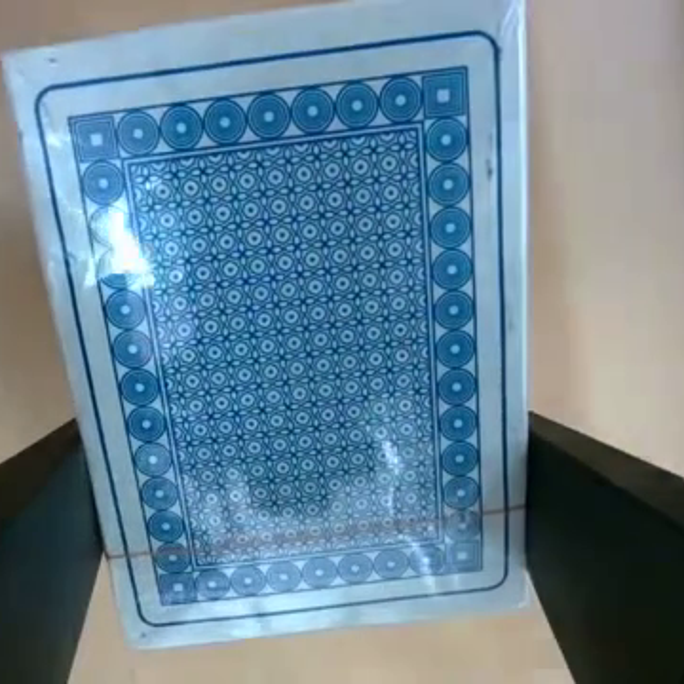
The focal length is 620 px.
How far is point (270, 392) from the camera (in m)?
0.089
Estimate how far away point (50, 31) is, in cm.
12.6
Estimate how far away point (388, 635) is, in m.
0.182
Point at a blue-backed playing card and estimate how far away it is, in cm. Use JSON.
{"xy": [289, 312], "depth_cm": 8.5}
